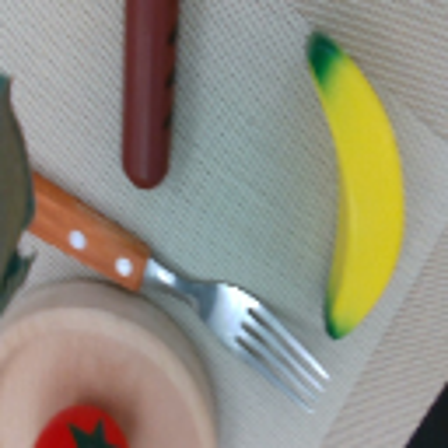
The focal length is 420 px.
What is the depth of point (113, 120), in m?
0.180
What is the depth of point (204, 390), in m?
0.204
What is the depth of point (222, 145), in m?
0.181
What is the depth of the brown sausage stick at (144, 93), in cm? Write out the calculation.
True span: about 1.7 cm
Edge pixels: (125, 92), (171, 95)
Apparent span = sqrt((171 - 125)^2 + (95 - 92)^2) = 46 px
Distance = focal length * true span / apparent span = 420 * 1.7 / 46 = 15.5 cm
